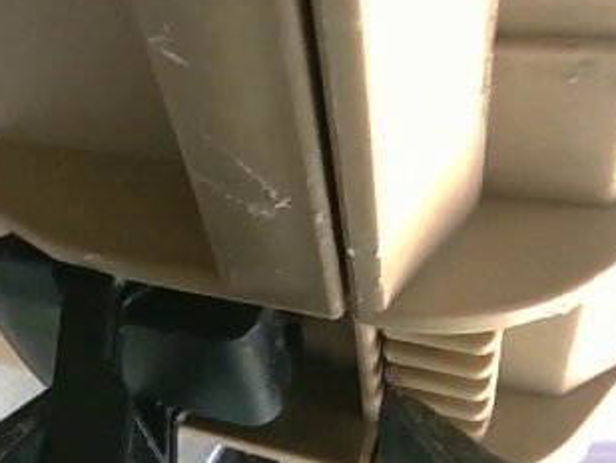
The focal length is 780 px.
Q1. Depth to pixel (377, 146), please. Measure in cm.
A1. Pixel (377, 146) sits about 9.0 centimeters away.

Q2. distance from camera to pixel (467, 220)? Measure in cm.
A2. Close to 12.4 centimeters.

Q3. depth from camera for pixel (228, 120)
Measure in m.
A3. It's about 0.093 meters away.

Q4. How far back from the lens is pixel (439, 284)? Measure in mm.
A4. Close to 116 millimeters.

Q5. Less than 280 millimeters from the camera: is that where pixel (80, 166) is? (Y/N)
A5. Y

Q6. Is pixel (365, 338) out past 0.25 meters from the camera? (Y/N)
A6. N

